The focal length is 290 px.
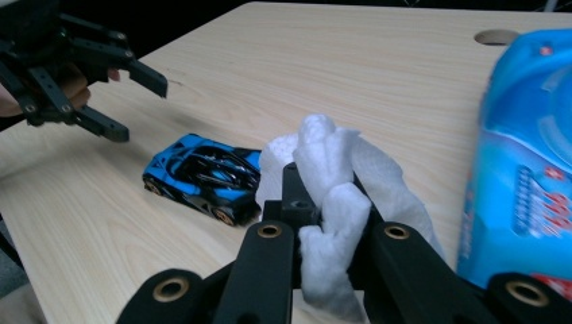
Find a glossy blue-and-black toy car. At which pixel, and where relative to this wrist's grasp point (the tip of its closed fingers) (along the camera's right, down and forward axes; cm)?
(203, 176), offset (-7.8, 0.5, 13.3)

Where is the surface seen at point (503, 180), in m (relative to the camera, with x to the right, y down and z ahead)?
(0.108, 0.009, 0.144)

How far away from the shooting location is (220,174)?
242mm

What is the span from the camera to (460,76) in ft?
1.045

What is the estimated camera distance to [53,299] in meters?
0.222

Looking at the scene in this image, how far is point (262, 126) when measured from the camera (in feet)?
1.076

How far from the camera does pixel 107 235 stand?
0.257 meters

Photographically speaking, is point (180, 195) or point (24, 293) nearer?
point (180, 195)

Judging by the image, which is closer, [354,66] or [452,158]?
[452,158]

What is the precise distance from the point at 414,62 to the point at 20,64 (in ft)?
1.295

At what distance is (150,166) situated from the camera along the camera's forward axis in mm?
286

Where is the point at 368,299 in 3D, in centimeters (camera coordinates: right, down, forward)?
(2.0, 3.3, 7.1)

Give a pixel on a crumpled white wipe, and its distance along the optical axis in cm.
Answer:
(337, 196), 7.7 cm

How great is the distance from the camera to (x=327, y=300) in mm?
71

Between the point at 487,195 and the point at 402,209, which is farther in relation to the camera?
the point at 487,195

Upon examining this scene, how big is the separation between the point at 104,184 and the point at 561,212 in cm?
36.5

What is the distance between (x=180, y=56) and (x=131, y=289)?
0.449 m

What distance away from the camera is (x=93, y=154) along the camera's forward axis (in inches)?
14.16
